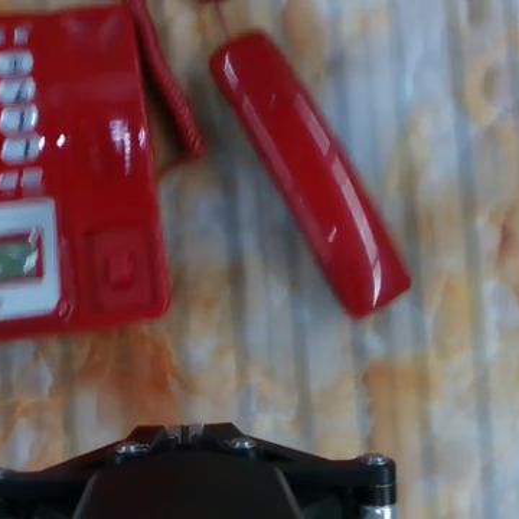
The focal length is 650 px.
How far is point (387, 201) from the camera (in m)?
0.44
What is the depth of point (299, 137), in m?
0.41
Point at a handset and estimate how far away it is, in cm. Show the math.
Location: (310, 167)
Endpoints: (237, 39), (386, 304)
Size in the image = sqrt((386 - 237)^2 + (304 - 39)^2) = 304 px
True size: about 19.4 cm
Depth = focal length * true size / size in the image = 650 * 19.4 / 304 = 41.5 cm
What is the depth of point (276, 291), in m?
0.44
